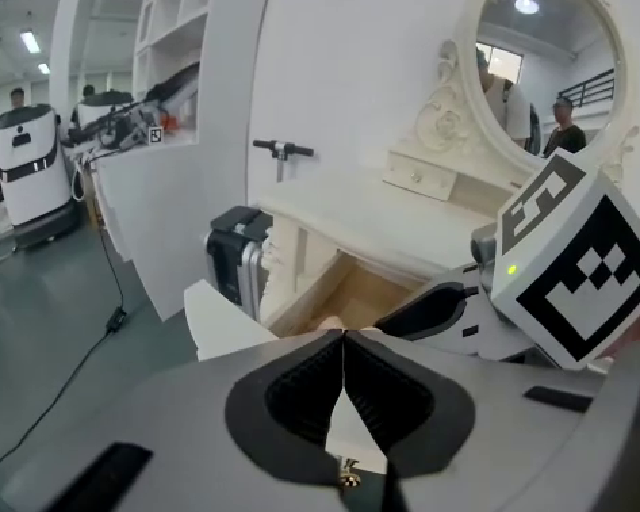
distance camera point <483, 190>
0.435 m
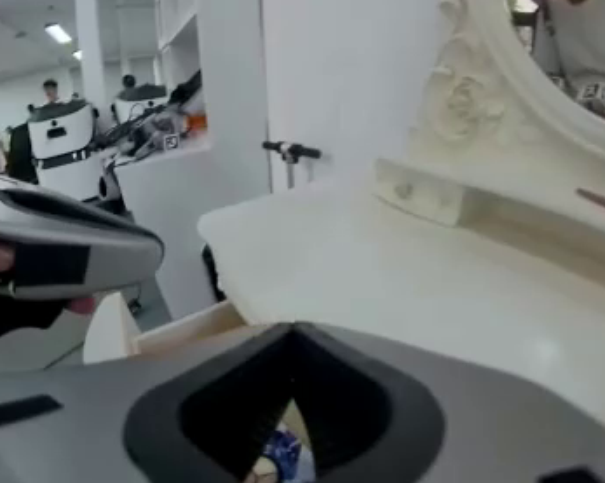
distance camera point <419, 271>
0.310 m
